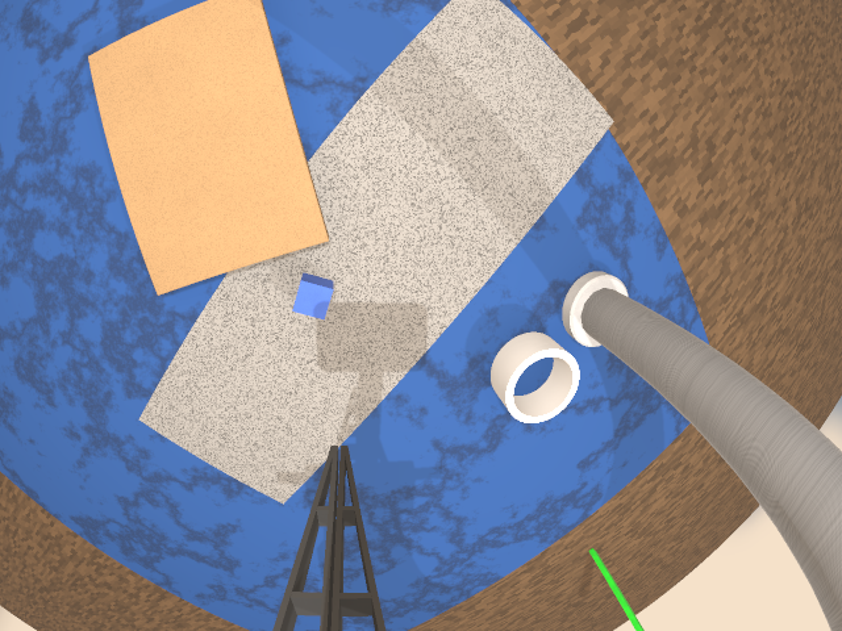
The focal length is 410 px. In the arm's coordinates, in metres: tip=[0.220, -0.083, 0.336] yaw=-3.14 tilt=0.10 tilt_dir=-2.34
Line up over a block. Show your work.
Block: pixel (313, 296)
Spot straight below the gripper: (332, 268)
Offset right in the image ~ -0.019 m
Offset up in the image ~ -0.019 m
Image right, in the arm's axes = (cos(yaw), sin(yaw)) = (cos(-3.14), sin(-3.14)) = (-1.000, -0.002)
Image up, in the arm's axes = (-sin(yaw), cos(yaw)) = (0.002, -1.000)
Move = offset right * image right + offset up * image up = -0.019 * (-1.000, -0.002) + (-0.019) * (0.002, -1.000) = (0.019, 0.019) m
Goal = tip + move = (0.220, -0.083) + (0.019, 0.019) = (0.239, -0.064) m
Length of the move = sqrt(0.019**2 + 0.019**2) = 0.027 m
Lined up already (within 0.02 m)? 0.027 >= 0.02, so no
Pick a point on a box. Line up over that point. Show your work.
Box: pixel (205, 143)
Spot straight below the gripper: (332, 268)
Offset right in the image ~ -0.110 m
Offset up in the image ~ 0.129 m
Image right, in the arm's axes = (cos(yaw), sin(yaw)) = (cos(-3.14), sin(-3.14)) = (-1.000, -0.002)
Image up, in the arm's axes = (-sin(yaw), cos(yaw)) = (0.002, -1.000)
Move = offset right * image right + offset up * image up = -0.110 * (-1.000, -0.002) + 0.129 * (0.002, -1.000) = (0.110, -0.129) m
Goal = tip + move = (0.220, -0.083) + (0.110, -0.129) = (0.330, -0.212) m
Length of the move = sqrt(0.110**2 + (-0.129)**2) = 0.170 m
Lined up already (within 0.02 m)? 0.170 >= 0.02, so no
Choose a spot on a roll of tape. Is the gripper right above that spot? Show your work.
Roll of tape: pixel (549, 392)
Spot straight below the gripper: (332, 268)
Offset right in the image ~ 0.251 m
Offset up in the image ~ -0.156 m
Image right, in the arm's axes = (cos(yaw), sin(yaw)) = (cos(-3.14), sin(-3.14)) = (-1.000, -0.002)
Image up, in the arm's axes = (-sin(yaw), cos(yaw)) = (0.002, -1.000)
Move = offset right * image right + offset up * image up = 0.251 * (-1.000, -0.002) + (-0.156) * (0.002, -1.000) = (-0.251, 0.155) m
Goal = tip + move = (0.220, -0.083) + (-0.251, 0.155) = (-0.031, 0.072) m
Length of the move = sqrt((-0.251)**2 + 0.155**2) = 0.295 m
Lined up (within 0.02 m)? 0.295 >= 0.02, so no
